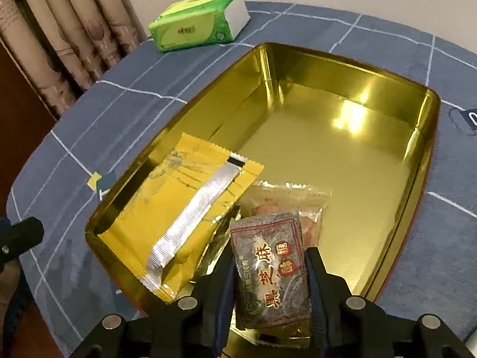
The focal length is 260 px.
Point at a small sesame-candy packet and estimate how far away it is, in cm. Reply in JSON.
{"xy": [267, 245], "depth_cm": 10.5}
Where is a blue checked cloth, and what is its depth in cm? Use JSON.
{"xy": [450, 269], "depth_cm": 14.1}
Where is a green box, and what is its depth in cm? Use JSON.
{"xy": [209, 19], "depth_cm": 29.1}
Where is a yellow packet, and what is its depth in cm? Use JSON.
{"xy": [170, 186], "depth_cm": 15.1}
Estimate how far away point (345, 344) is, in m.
0.062
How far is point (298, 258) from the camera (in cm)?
10.3
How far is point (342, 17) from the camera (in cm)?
33.1
